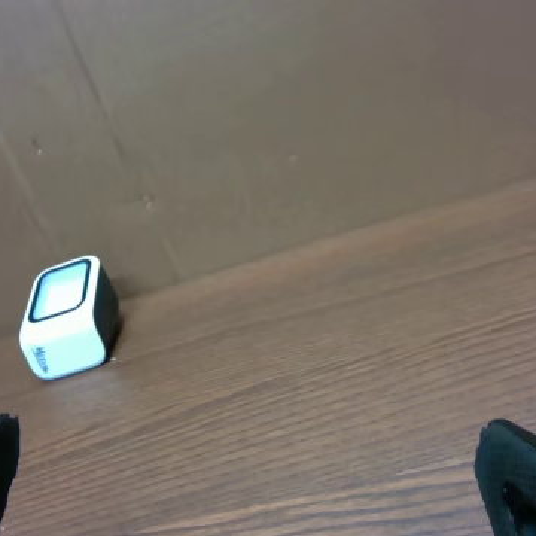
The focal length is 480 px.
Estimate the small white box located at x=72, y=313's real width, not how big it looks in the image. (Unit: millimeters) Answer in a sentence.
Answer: The span of the small white box located at x=72, y=313 from edge to edge is 111 mm.
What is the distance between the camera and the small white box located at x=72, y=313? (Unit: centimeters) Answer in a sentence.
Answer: The estimated depth of the small white box located at x=72, y=313 from the camera is 51.7 cm.
